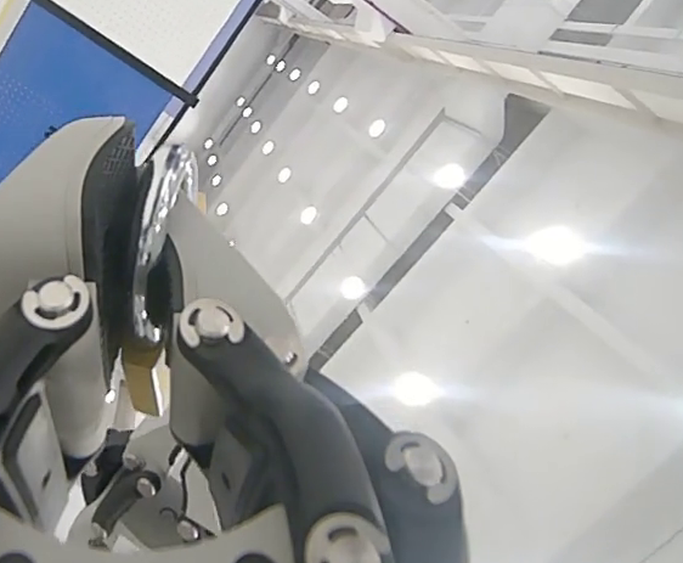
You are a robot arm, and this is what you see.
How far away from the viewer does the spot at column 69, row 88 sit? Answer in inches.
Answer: Roughly 113.1 inches.
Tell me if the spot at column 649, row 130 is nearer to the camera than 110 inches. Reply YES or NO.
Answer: NO
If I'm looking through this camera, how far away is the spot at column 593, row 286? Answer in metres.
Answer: Looks like 7.699 metres.
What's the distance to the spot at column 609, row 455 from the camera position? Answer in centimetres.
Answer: Depth: 727.6 centimetres.
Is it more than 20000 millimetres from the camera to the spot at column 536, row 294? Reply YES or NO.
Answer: NO
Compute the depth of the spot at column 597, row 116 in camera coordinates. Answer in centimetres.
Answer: It's 781.9 centimetres away.
